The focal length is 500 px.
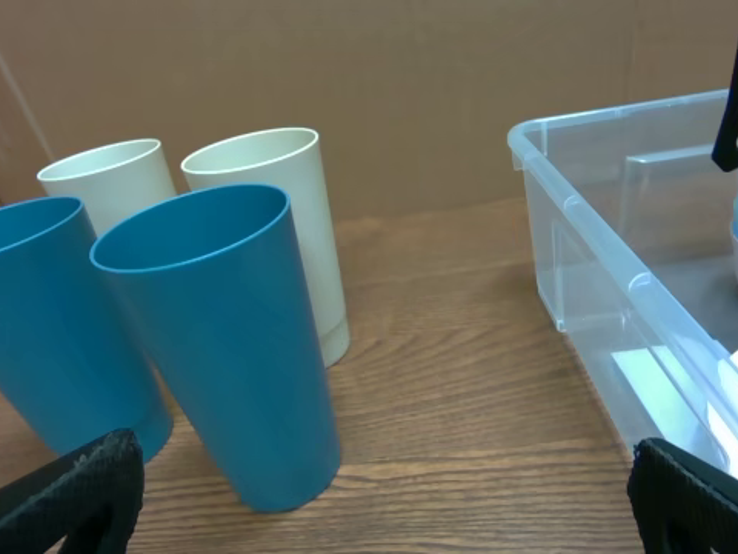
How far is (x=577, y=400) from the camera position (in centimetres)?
30.9

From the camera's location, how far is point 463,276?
1.523 feet

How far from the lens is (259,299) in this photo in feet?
0.703

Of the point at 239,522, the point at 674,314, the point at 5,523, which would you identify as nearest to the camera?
the point at 5,523

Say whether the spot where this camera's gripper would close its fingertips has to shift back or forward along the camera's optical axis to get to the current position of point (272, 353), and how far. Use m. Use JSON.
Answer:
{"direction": "forward", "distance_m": 0.134}

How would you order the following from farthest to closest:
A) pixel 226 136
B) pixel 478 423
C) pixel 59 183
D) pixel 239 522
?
pixel 226 136
pixel 59 183
pixel 478 423
pixel 239 522

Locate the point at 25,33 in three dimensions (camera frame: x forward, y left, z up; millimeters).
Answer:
(551, 371, 263)

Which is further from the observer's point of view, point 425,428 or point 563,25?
point 563,25

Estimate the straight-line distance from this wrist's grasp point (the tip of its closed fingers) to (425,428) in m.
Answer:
0.231

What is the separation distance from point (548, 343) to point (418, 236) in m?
0.227

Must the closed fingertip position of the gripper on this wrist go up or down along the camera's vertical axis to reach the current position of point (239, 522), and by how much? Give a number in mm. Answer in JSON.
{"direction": "down", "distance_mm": 104}

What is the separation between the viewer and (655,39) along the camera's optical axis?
50.6 cm

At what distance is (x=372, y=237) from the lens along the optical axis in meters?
0.574

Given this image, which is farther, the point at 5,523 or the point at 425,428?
the point at 425,428

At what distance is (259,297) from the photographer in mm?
214

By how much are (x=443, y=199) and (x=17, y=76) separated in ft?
1.662

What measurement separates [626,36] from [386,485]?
0.503 meters

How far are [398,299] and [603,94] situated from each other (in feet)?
1.086

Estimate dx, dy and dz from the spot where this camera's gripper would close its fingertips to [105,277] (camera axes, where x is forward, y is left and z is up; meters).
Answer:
(0.112, 0.111, 0.034)

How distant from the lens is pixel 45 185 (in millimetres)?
364

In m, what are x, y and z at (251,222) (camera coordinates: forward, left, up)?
(0.268, 0.062, 0.029)

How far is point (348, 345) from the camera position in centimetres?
40.3

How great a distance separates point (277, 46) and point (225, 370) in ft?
1.406

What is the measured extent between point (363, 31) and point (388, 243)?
22.4cm

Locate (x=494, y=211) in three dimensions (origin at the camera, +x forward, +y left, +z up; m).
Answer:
(0.572, -0.145, 0.076)

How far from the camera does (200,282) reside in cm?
19.8

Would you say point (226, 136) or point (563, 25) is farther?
point (226, 136)
